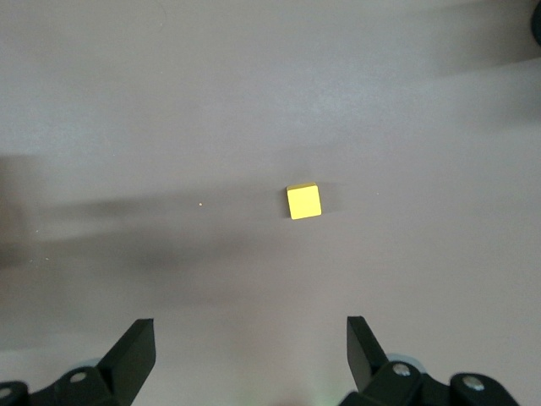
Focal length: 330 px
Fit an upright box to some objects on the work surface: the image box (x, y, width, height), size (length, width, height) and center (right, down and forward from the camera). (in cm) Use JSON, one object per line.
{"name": "yellow cube", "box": [287, 183, 35, 37], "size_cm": [5.3, 5.0, 4.6], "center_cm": [5.6, -0.6, 55.4]}

